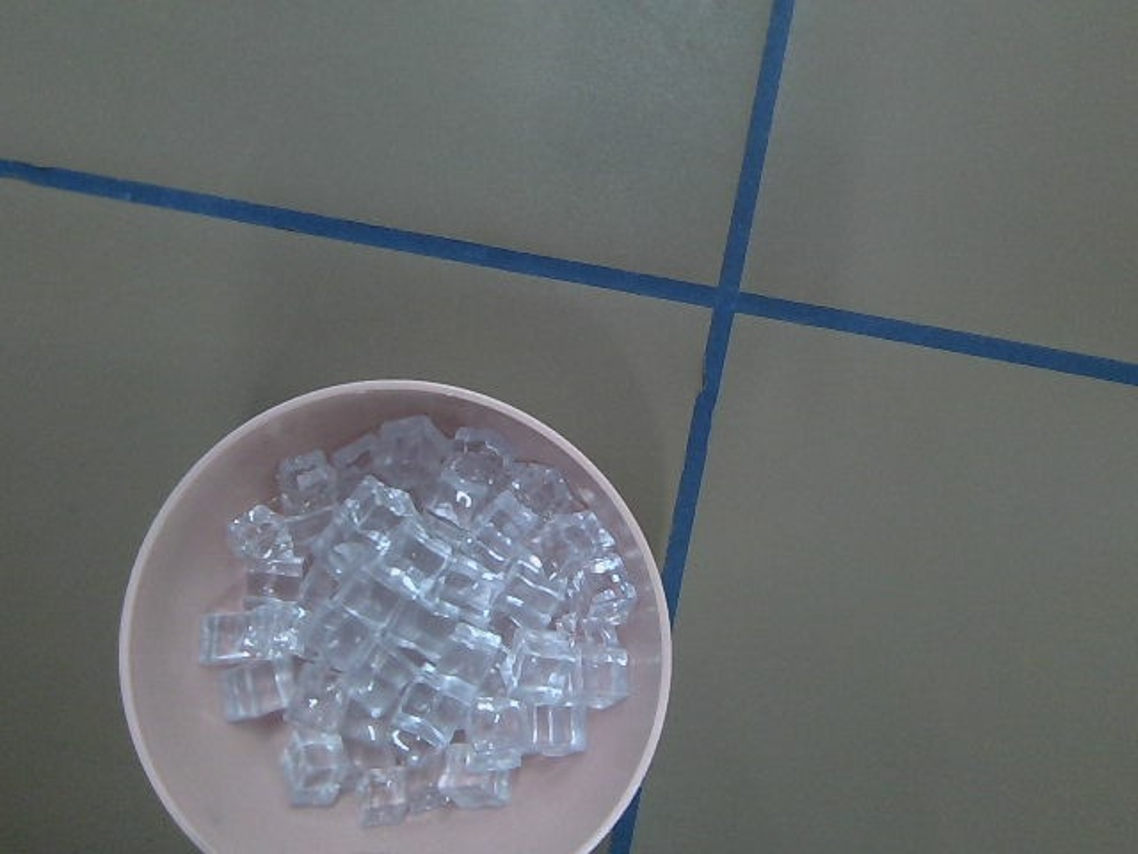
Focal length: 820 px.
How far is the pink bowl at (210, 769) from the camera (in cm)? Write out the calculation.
True size ≈ 19.8 cm
Opposite edges: (123, 617), (665, 617)
Size in pixels = 665 − 123 = 542 px
Depth = focal length × true size ÷ size in pixels = 820 × 19.8 ÷ 542 = 30.0 cm
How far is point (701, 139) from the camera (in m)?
0.390
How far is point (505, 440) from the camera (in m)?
0.343
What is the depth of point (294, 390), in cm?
39.5
